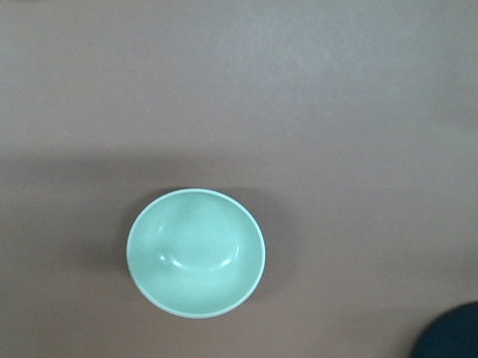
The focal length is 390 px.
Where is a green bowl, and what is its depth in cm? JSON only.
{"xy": [196, 254], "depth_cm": 42.4}
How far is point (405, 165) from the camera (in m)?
0.38
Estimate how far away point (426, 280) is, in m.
0.42
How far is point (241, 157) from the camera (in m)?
0.39
